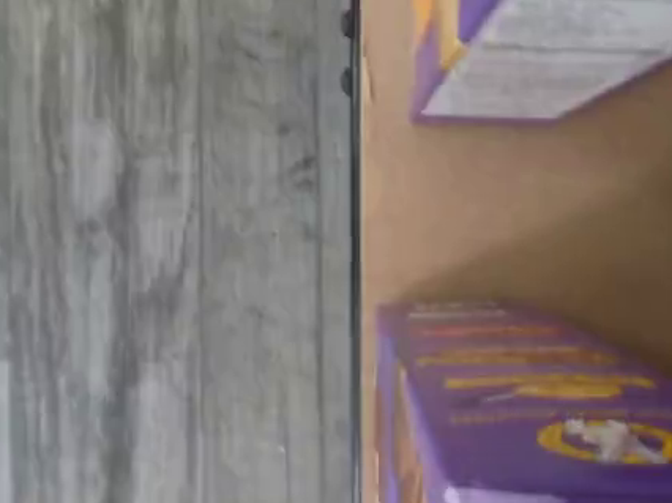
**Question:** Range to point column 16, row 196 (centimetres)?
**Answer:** Approximately 38.2 centimetres.

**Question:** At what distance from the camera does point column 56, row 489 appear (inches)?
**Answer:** Approximately 15.2 inches.

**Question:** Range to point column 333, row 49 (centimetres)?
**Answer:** Approximately 38.2 centimetres.

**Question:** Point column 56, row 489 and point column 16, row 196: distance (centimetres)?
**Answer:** Approximately 11.8 centimetres.

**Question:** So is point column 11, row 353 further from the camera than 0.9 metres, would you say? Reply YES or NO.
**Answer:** NO.

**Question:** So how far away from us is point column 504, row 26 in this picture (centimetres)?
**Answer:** Approximately 16.6 centimetres.

